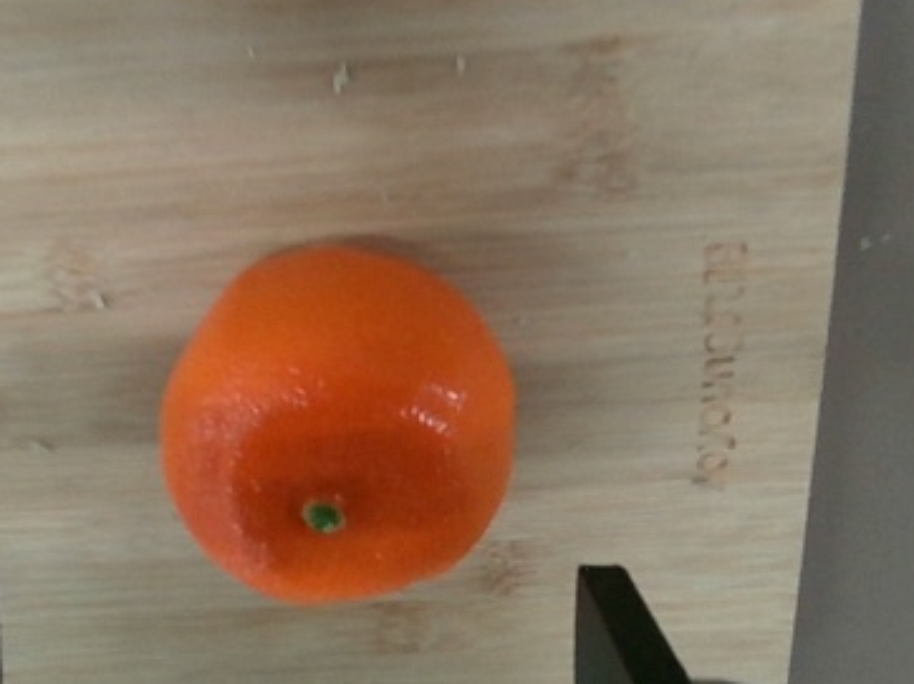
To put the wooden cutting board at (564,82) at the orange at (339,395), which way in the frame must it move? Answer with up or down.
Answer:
down
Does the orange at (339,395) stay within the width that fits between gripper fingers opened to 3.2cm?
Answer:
Nope
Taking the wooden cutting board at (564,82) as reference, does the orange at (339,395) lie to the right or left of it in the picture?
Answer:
left
